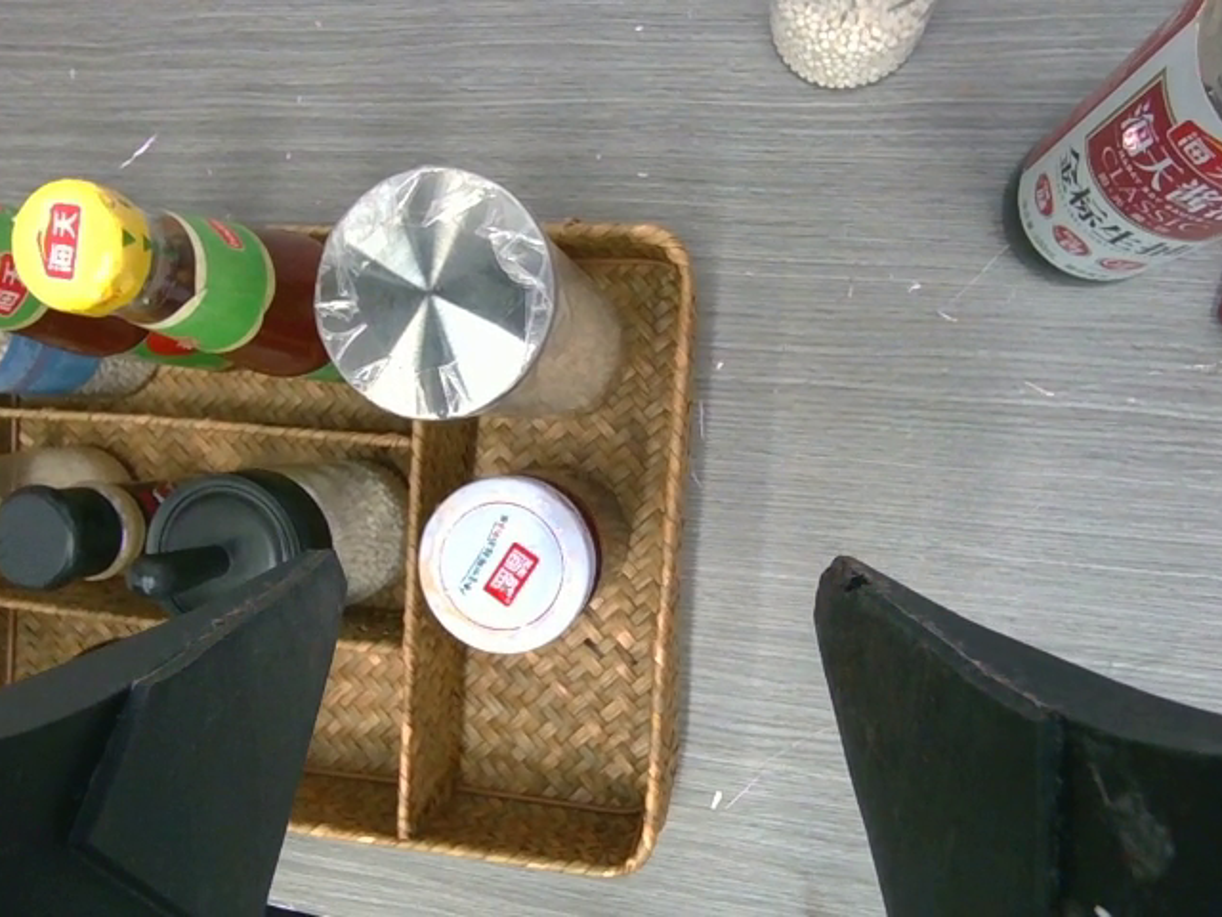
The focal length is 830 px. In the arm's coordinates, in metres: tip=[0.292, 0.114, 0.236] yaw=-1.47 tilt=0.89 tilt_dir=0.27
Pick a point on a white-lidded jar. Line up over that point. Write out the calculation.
White-lidded jar: at (522, 545)
Where the gripper would land: (663, 517)
Error right in the image ≈ -0.044 m
Error up in the image ≈ -0.009 m
Image right, in the arm's axes = (cos(yaw), sin(yaw)) = (cos(-1.47), sin(-1.47)) = (0.101, -0.995)
Image up, in the arm's axes = (-sin(yaw), cos(yaw)) = (0.995, 0.101)
Move = error right × image right + error up × image up = -0.044 × (0.101, -0.995) + (-0.009) × (0.995, 0.101) = (-0.013, 0.043) m
Goal = tip + move = (0.292, 0.114) + (-0.013, 0.043) = (0.279, 0.157) m
Length of the move = √((-0.013)² + 0.043²) = 0.045 m
Lined up before the move (within 0.02 m)? 0.045 ≥ 0.02, so no
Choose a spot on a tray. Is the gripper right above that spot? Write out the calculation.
Tray: at (487, 755)
Where the gripper would land: (663, 517)
Error right in the image ≈ -0.089 m
Error up in the image ≈ -0.118 m
Image right, in the arm's axes = (cos(yaw), sin(yaw)) = (cos(-1.47), sin(-1.47)) = (0.101, -0.995)
Image up, in the arm's axes = (-sin(yaw), cos(yaw)) = (0.995, 0.101)
Move = error right × image right + error up × image up = -0.089 × (0.101, -0.995) + (-0.118) × (0.995, 0.101) = (-0.126, 0.077) m
Goal = tip + move = (0.292, 0.114) + (-0.126, 0.077) = (0.166, 0.191) m
Length of the move = √((-0.126)² + 0.077²) = 0.148 m
Lined up (within 0.02 m)? 0.148 ≥ 0.02, so no
